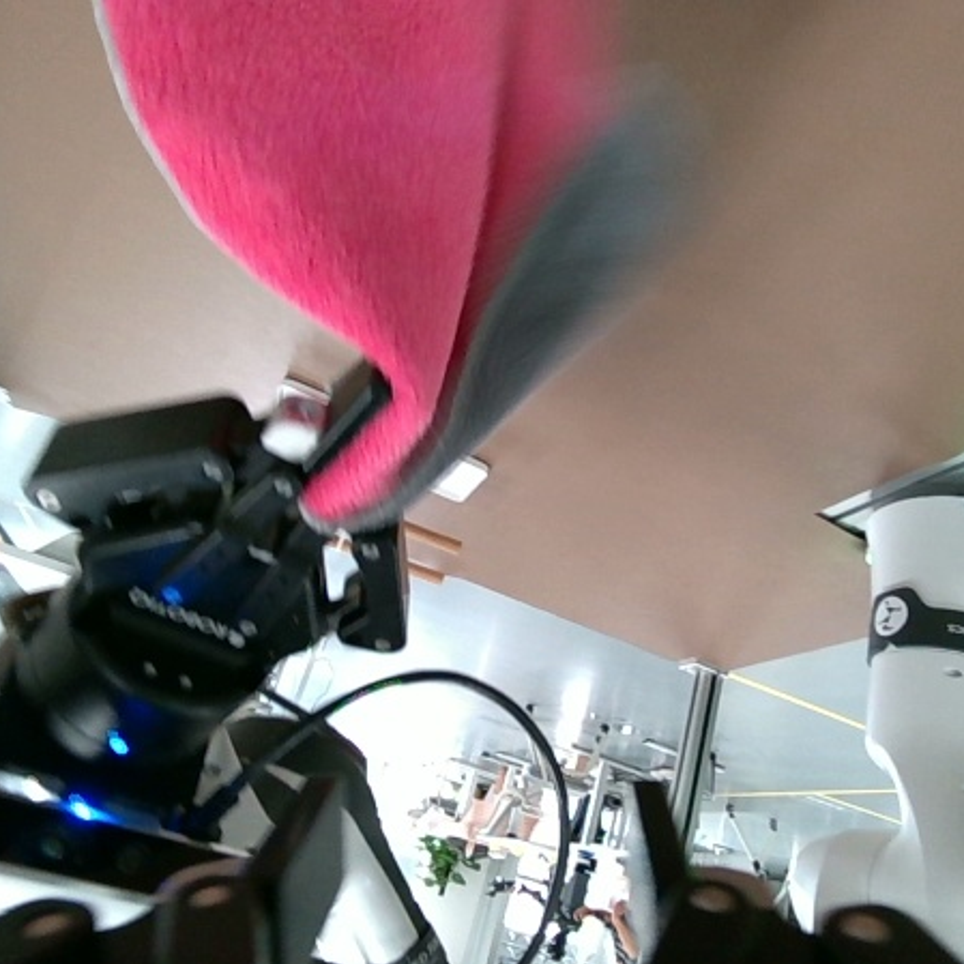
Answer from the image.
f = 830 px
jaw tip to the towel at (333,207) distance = 14.2 centimeters
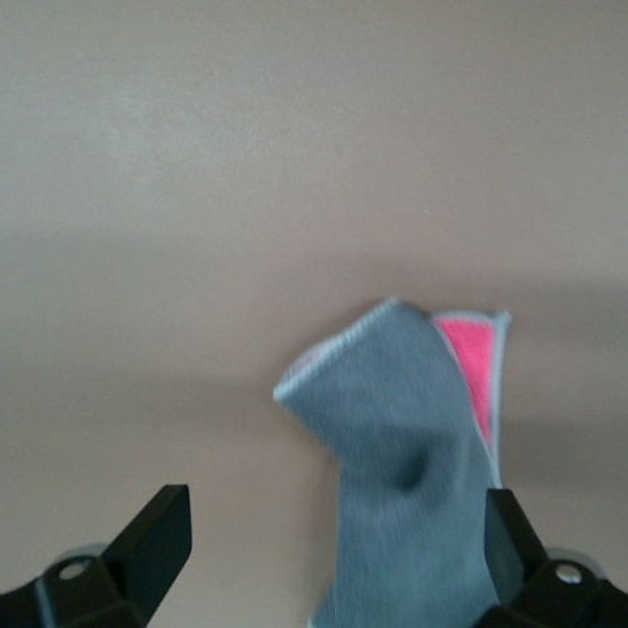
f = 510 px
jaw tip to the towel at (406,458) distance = 10.2 centimeters
